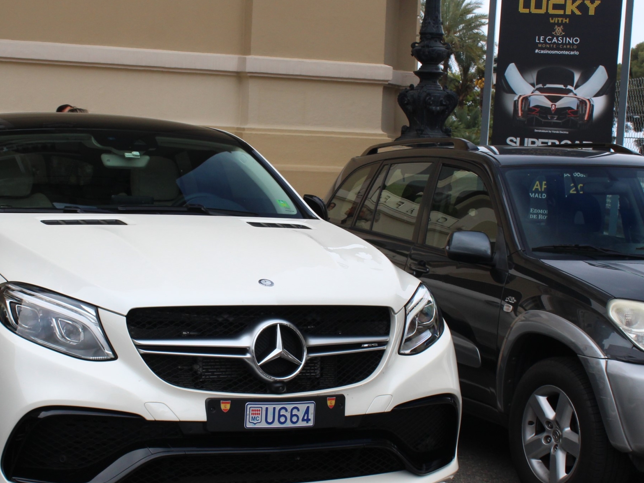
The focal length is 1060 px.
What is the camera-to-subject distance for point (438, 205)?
6.22m

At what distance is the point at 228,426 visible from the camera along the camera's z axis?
3.64m

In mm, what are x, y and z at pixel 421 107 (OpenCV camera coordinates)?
(909, -1232, 9849)

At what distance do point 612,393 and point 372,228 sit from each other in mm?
2479

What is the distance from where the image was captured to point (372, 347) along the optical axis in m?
3.98

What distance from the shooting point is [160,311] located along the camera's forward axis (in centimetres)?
365

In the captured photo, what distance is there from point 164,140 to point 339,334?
6.16ft

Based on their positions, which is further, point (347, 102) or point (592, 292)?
point (347, 102)

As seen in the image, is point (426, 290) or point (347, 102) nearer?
point (426, 290)

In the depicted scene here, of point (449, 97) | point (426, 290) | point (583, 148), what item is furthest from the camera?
point (449, 97)

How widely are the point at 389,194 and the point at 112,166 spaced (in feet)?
7.19

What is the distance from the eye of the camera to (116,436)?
357 cm

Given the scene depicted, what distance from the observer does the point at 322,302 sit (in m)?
3.87

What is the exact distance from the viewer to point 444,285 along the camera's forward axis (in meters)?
5.88

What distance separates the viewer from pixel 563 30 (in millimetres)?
11421

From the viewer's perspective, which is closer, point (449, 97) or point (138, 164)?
point (138, 164)

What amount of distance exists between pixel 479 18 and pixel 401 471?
41.6 m

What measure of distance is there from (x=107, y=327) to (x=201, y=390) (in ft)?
1.28

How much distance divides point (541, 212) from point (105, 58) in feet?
20.9

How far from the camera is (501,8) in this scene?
11403 mm

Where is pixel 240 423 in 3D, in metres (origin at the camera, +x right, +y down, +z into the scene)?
(-0.28, 0.63, 3.65)

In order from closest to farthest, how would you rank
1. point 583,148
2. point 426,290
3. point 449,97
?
point 426,290 → point 583,148 → point 449,97

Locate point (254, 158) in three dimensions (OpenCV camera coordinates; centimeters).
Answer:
(-36, -44, 562)
